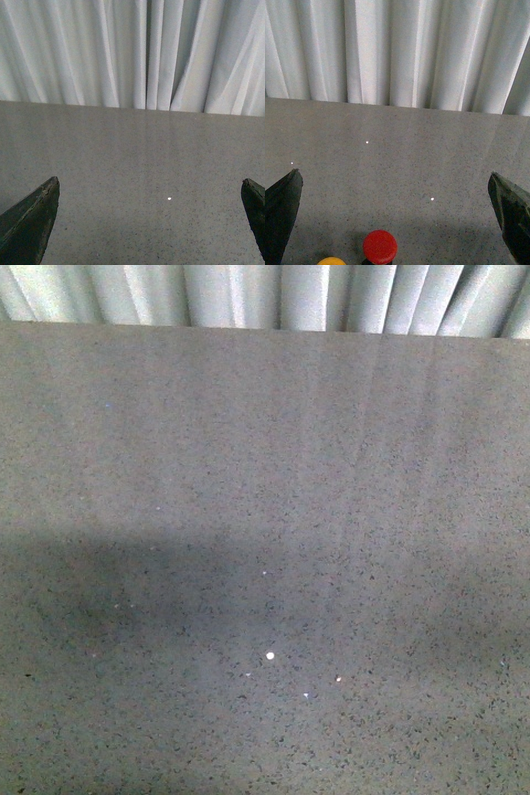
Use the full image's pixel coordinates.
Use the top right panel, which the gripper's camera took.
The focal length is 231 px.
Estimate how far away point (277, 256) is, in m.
0.083
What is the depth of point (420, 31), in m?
0.588
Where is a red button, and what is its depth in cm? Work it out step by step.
Location: (380, 246)
Opposite edges: (362, 247), (397, 247)
Span in pixels = 397 − 362 = 35 px
Physical span ≈ 3.7 cm
Distance = focal length × physical span / span in pixels = 231 × 3.7 / 35 = 24.4 cm
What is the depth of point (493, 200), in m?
0.094
